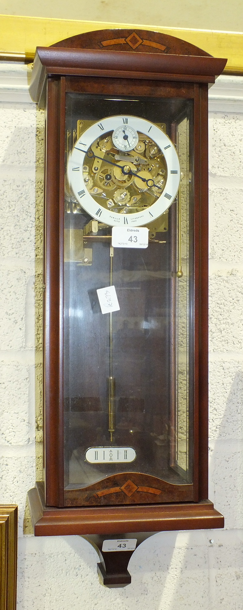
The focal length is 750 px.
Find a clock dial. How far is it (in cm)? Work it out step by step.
Pixel: (124, 171)
Edges: (74, 145), (173, 198)
Size in the image = √((173 - 74)² + (198 - 145)²) = 112 px
Physical size ≈ 16.6 cm
Distance = focal length · physical size / size in the image = 750 · 16.6 / 112 = 111.2 cm
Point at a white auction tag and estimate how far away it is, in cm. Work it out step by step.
Pixel: (130, 237)
Edges: (111, 236), (148, 237)
Size in the image = √((148 - 111)² + (237 - 236)²) = 37 px
Physical size ≈ 5.3 cm
Distance = focal length · physical size / size in the image = 750 · 5.3 / 37 = 107.4 cm
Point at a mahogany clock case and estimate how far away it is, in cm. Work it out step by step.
Pixel: (135, 286)
Edges: (124, 33), (128, 527)
Size in the image = √((128 - 124)² + (527 - 33)²) = 494 px
Physical size ≈ 72.3 cm
Distance = focal length · physical size / size in the image = 750 · 72.3 / 494 = 109.8 cm
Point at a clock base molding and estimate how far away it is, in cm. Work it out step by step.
Pixel: (119, 517)
Edges: (31, 517), (223, 520)
Size in the image = √((223 - 31)² + (520 - 517)²) = 192 px
Physical size ≈ 27.2 cm
Distance = focal length · physical size / size in the image = 750 · 27.2 / 192 = 106.2 cm
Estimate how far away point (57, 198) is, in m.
1.072
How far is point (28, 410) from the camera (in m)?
1.216
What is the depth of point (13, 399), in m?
1.215
